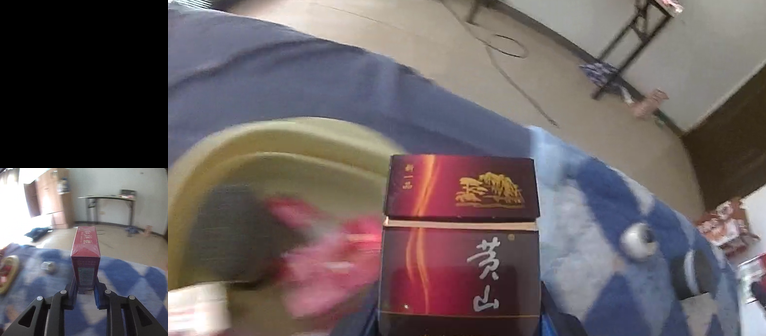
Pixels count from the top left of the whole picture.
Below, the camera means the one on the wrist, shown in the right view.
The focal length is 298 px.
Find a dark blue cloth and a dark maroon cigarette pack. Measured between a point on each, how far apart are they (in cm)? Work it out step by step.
Dark blue cloth: pixel (264, 70), depth ≈ 25.3 cm
Dark maroon cigarette pack: pixel (459, 276), depth ≈ 9.9 cm
Difference across the image ≈ 27.5 cm
Depth difference = 25.3 - 9.9 = 15.4 cm
Distance = sqrt(difference across the image^2 + depth difference^2) = sqrt(27.5^2 + 15.4^2) = 31.5 cm
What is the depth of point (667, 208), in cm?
40.5
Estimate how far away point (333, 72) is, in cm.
28.6
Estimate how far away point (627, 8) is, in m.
1.306
